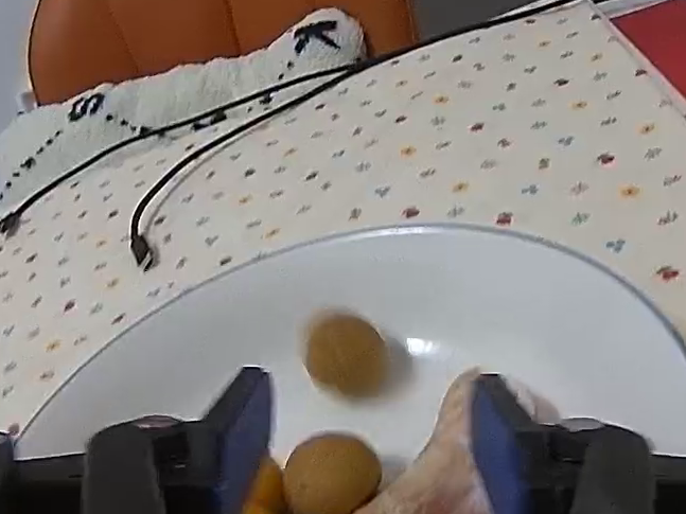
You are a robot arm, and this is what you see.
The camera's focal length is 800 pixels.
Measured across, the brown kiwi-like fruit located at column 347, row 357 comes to 2.9 centimetres.
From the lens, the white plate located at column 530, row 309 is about 23.2 centimetres away.
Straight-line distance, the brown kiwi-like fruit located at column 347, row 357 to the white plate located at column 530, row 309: 5.9 centimetres.
